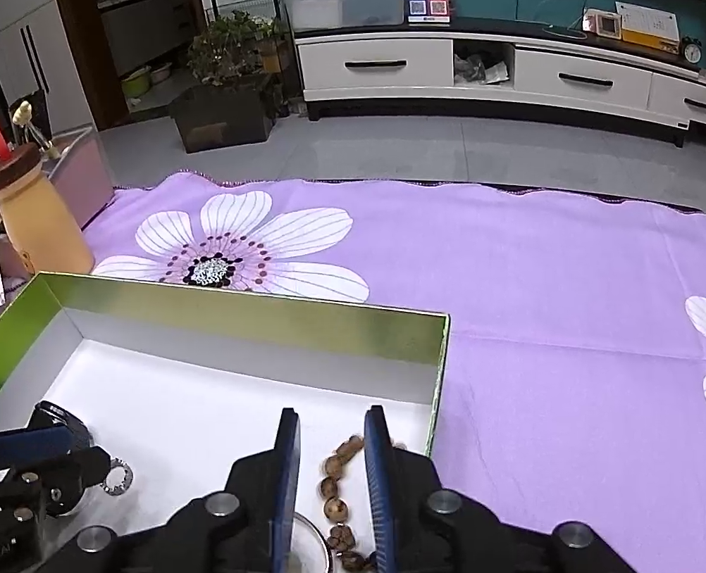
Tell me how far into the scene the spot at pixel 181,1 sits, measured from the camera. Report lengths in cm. 291.0 cm from the camera.
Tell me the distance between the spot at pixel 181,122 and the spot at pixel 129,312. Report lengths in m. It comes to 1.620 m.
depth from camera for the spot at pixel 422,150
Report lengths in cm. Estimated at 146.2 cm.
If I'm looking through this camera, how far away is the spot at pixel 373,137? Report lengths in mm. Roughly 1568 mm from the viewpoint.
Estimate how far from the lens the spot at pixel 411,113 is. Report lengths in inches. 66.1 in or so.
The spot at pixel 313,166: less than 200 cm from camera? yes
